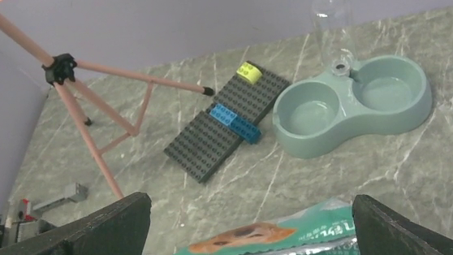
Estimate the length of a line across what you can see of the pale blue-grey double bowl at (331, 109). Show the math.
True size ≈ 28.7 cm
Edges: (274, 126), (428, 83)
Apparent size = sqrt((428 - 274)^2 + (126 - 83)^2) = 160 px
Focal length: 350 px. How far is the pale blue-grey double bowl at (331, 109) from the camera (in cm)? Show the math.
Depth = focal length * true size / apparent size = 350 * 28.7 / 160 = 62.8 cm
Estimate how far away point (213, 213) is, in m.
0.691
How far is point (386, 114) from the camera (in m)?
0.622
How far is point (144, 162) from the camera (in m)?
0.805
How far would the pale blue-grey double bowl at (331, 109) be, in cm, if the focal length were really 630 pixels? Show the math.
Depth = focal length * true size / apparent size = 630 * 28.7 / 160 = 113.0 cm
